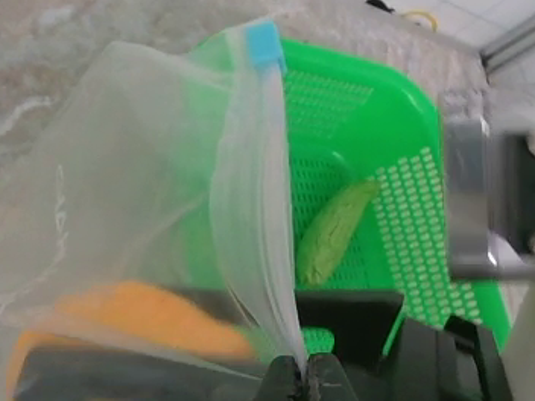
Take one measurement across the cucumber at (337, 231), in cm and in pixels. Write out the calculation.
Real size: about 3.4 cm
Edge pixels: (314, 218), (350, 239)
Size in the image = sqrt((350 - 314)^2 + (239 - 218)^2) = 42 px
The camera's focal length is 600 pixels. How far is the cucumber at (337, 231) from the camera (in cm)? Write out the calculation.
Depth = focal length * real size / size in the image = 600 * 3.4 / 42 = 48.6 cm
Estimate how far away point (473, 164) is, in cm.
11.4
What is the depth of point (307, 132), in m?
0.536
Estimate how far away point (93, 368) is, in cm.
12.6
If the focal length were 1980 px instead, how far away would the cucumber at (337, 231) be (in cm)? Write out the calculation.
Depth = focal length * real size / size in the image = 1980 * 3.4 / 42 = 160.3 cm
